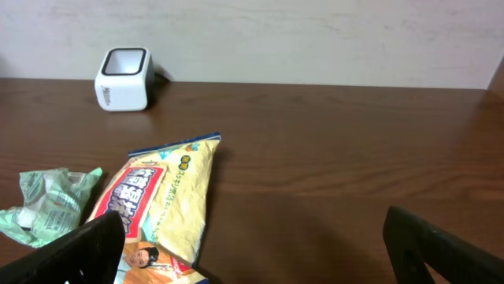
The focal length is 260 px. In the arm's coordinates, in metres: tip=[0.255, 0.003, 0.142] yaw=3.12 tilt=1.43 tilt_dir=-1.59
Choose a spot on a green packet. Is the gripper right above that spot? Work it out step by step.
Green packet: at (57, 188)
Going straight down, the gripper lands: below the picture
Error right in the picture ~ -0.198 m
Error up in the picture ~ 0.128 m
Picture right, in the arm's axes = (cos(yaw), sin(yaw)) = (cos(3.12), sin(3.12)) = (-1.000, 0.022)
Picture up, in the arm's axes = (-sin(yaw), cos(yaw)) = (-0.022, -1.000)
Move = error right * picture right + error up * picture up = -0.198 * (-1.000, 0.022) + 0.128 * (-0.022, -1.000) = (0.195, -0.132) m
New position = tip + move = (0.255, 0.003) + (0.195, -0.132) = (0.450, -0.129) m
Length of the move = sqrt(0.195**2 + (-0.132)**2) = 0.235 m
Lined up (within 0.02 m)? 0.235 >= 0.02, so no
